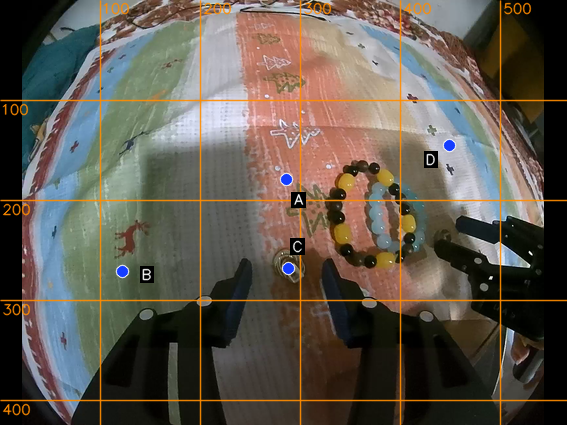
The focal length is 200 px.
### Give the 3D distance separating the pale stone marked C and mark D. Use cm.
26.8 cm

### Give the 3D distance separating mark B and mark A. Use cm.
14.2 cm

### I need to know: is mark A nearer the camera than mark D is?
yes

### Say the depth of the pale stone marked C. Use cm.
12.6 cm

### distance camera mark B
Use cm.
10.5 cm

